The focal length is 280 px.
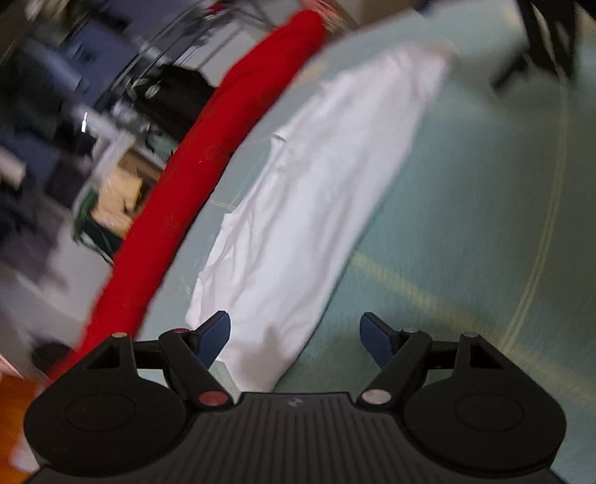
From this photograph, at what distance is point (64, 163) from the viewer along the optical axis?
1.751 metres

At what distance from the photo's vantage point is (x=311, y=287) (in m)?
0.215

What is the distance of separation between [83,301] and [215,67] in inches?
101.80

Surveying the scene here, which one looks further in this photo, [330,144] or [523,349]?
[330,144]

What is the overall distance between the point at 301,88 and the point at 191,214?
1.282 ft

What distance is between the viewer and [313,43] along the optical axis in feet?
2.226

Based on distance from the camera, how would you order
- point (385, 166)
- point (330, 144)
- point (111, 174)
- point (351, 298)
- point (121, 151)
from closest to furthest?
point (351, 298), point (385, 166), point (330, 144), point (111, 174), point (121, 151)

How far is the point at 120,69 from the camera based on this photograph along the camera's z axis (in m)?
1.756

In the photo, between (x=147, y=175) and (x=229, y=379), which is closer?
(x=229, y=379)

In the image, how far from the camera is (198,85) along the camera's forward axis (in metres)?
1.741

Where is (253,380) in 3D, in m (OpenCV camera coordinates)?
(-0.035, 0.111, 0.212)

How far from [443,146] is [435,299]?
0.124 metres

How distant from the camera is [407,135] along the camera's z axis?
0.722 ft

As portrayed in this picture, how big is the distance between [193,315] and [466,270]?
34.1 centimetres

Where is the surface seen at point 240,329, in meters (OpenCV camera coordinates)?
(-0.054, 0.079, 0.260)

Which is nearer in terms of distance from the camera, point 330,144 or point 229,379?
point 229,379

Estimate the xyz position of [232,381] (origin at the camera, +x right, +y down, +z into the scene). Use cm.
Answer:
(-5.9, 12.3, 23.2)

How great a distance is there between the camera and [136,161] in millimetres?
1591

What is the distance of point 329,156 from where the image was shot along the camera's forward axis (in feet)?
0.986

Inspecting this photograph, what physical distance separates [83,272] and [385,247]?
2.746 m

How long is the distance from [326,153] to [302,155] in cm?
5.3

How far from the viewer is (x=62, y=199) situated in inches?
71.28

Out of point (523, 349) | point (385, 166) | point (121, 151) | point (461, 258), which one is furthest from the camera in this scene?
point (121, 151)
